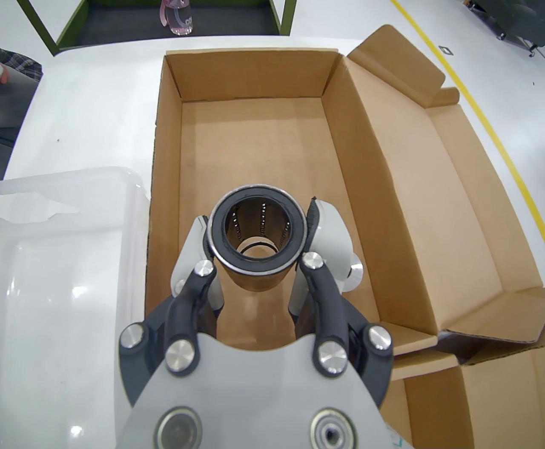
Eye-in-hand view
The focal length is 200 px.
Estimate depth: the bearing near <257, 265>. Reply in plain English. Along the camera's viewing axis, the bearing near <257, 265> is 9.9 cm out.
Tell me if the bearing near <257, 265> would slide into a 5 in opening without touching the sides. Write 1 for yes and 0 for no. 1
